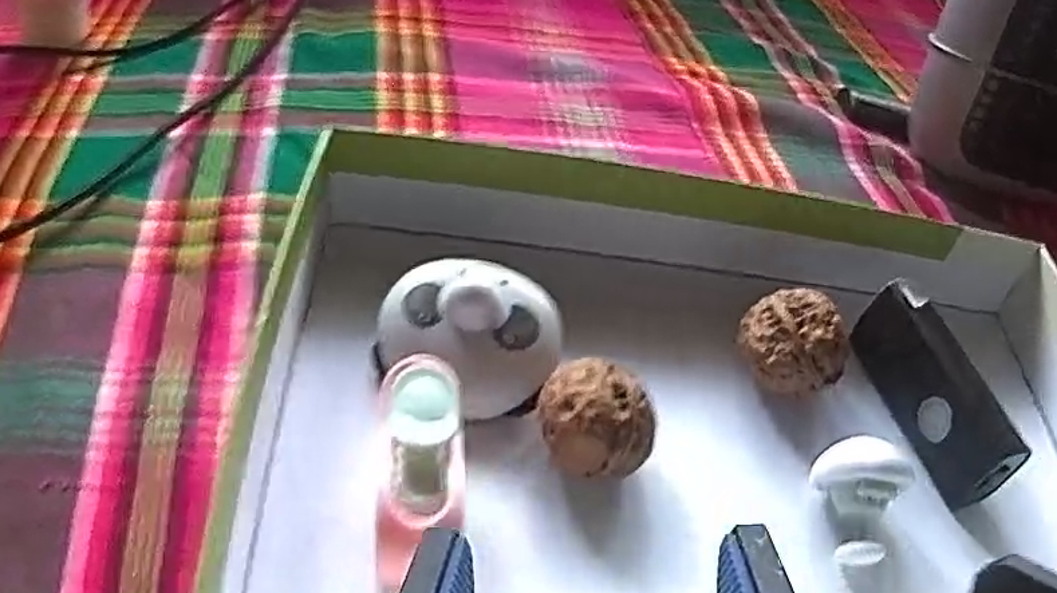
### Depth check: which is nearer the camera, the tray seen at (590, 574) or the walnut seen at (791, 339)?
The tray

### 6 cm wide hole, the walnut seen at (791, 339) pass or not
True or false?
True

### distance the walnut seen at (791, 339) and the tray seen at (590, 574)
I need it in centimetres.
About 8.2 cm

